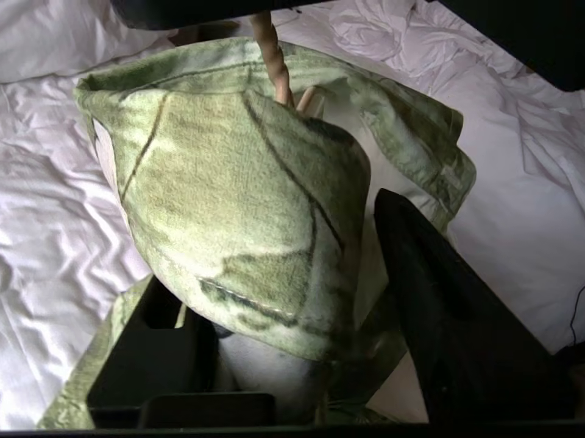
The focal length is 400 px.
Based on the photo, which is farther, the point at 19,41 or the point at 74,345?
the point at 19,41

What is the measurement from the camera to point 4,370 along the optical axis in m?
0.375

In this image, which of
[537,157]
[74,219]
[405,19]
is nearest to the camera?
[74,219]

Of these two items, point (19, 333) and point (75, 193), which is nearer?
point (19, 333)

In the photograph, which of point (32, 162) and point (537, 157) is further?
point (537, 157)

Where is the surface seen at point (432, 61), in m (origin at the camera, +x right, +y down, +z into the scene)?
(0.491, -0.556, 1.423)

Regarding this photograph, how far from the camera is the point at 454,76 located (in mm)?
1276

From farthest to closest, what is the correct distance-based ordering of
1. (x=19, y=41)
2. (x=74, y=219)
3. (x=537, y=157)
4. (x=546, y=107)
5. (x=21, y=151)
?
(x=546, y=107) > (x=537, y=157) > (x=19, y=41) > (x=21, y=151) > (x=74, y=219)

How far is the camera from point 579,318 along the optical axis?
3.377 ft

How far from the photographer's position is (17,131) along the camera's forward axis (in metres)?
0.641

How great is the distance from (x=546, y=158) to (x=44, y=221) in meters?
1.186

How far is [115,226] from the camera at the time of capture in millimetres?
551

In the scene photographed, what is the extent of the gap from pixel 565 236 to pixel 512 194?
0.515 feet

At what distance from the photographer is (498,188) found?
1075mm

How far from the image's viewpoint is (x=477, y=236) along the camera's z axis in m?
1.121

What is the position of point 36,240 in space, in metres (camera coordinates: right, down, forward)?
(-0.346, 0.029, 0.497)

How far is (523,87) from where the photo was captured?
52.35 inches

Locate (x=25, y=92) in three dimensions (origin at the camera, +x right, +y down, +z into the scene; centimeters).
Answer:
(-52.3, -24.8, 72.2)

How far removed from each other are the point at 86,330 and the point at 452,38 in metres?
1.535

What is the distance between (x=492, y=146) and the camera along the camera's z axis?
1.095 meters

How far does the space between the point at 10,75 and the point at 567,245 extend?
131.7 cm

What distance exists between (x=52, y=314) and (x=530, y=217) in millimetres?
1087

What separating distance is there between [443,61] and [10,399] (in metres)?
1.483
